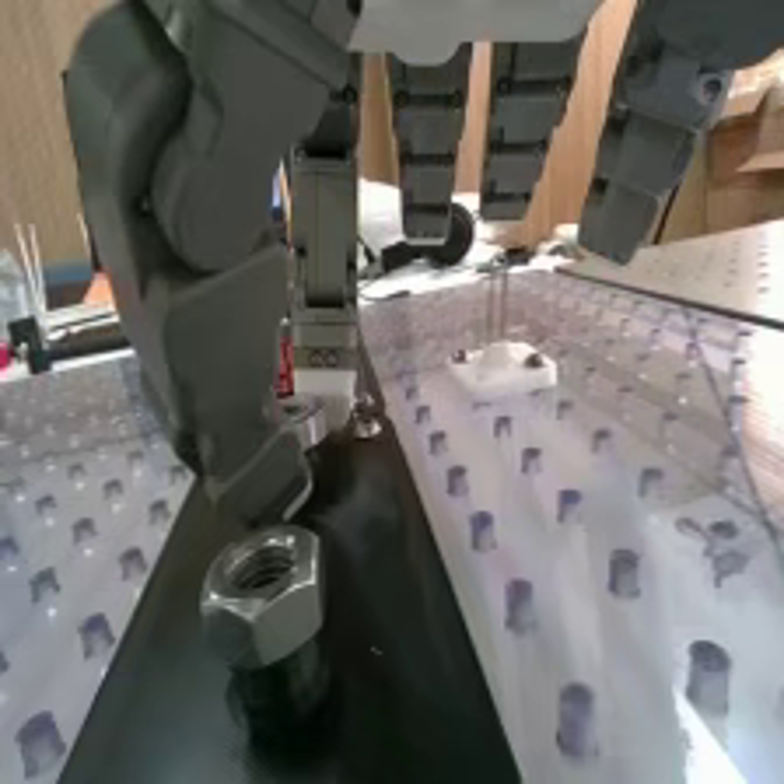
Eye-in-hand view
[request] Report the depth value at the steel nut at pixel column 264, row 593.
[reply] 7.3 centimeters
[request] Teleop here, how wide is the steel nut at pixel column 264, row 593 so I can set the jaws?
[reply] 1.8 centimeters
